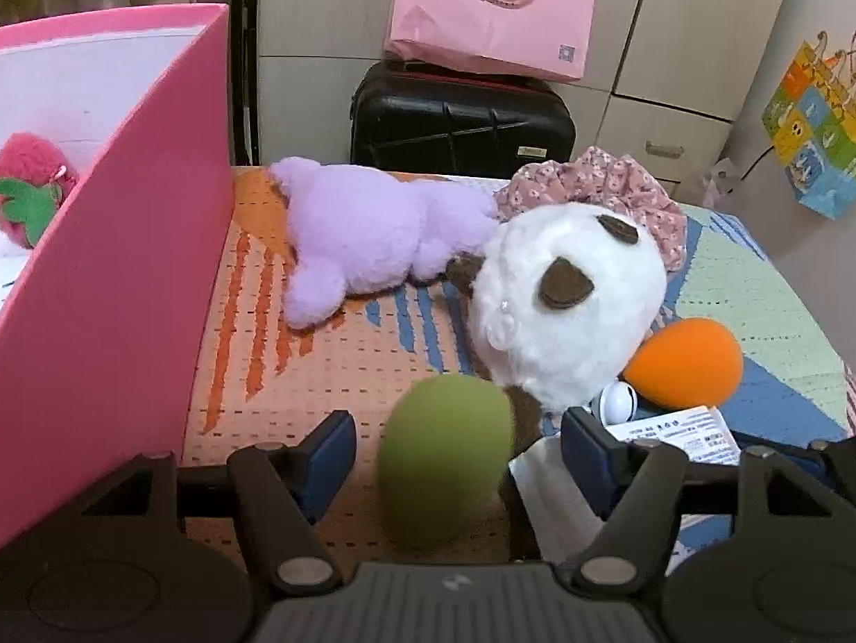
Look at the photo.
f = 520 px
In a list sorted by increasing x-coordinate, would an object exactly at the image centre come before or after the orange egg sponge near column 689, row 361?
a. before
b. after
a. before
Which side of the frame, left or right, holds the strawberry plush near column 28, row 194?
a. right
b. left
b. left
